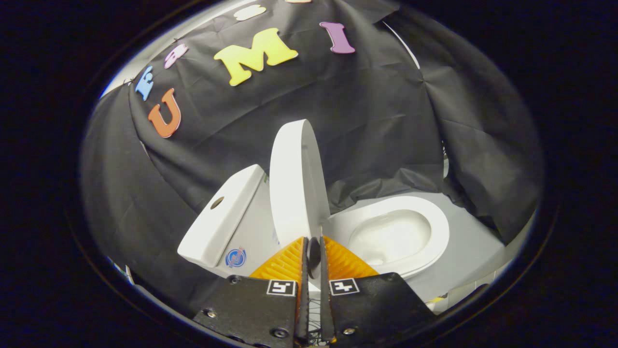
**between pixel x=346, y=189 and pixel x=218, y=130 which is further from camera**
Pixel x=346, y=189.

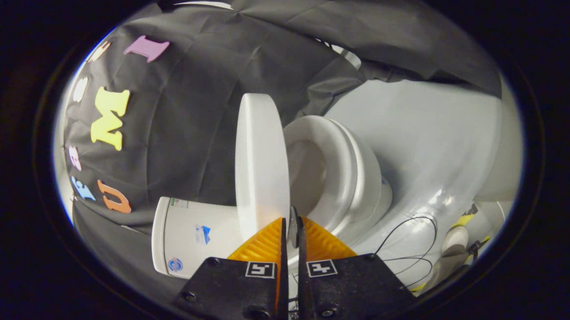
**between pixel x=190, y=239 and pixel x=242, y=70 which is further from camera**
Pixel x=242, y=70.

